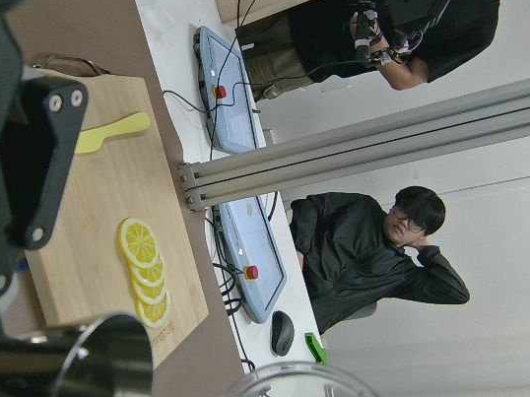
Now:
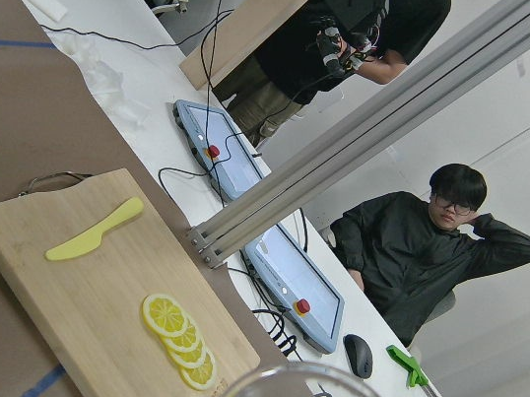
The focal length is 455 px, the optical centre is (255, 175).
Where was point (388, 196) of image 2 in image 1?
[355, 195]
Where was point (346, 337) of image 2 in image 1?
[276, 312]
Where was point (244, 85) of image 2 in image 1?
[267, 40]
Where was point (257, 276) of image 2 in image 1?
[220, 229]
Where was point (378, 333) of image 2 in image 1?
[303, 318]
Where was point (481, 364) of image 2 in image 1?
[371, 372]
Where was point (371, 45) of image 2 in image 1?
[408, 49]
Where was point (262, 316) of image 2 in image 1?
[216, 271]
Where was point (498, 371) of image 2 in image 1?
[384, 383]
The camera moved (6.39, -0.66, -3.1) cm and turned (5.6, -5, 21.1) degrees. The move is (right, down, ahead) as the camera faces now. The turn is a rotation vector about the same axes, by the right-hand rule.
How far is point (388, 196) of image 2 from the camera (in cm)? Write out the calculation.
In image 1: (355, 195)
Lens distortion: small
With the camera's turn undone = (355, 195) rotated by (-5.6, 5, -21.1) degrees = (406, 194)
Disparity in x = 406 - 388 = 18 px
Pixels from centre = 406 - 255 = 151 px
Depth = (focal length · move right - pixels from centre · move ahead) / disparity = (455 · 6.39 - 151 · (-3.1)) / 18 = (2907.45 - (-468.1)) / 18 = 3375.55 / 18 = 187.5 cm
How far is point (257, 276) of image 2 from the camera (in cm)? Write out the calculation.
In image 1: (220, 229)
Lens distortion: small
With the camera's turn undone = (220, 229) rotated by (-5.6, 5, -21.1) degrees = (289, 276)
Disparity in x = 289 - 257 = 32 px
Pixels from centre = 289 - 255 = 34 px
Depth = (focal length · move right - pixels from centre · move ahead) / disparity = (455 · 6.39 - 34 · (-3.1)) / 32 = (2907.45 - (-105.4)) / 32 = 3012.85 / 32 = 94.2 cm
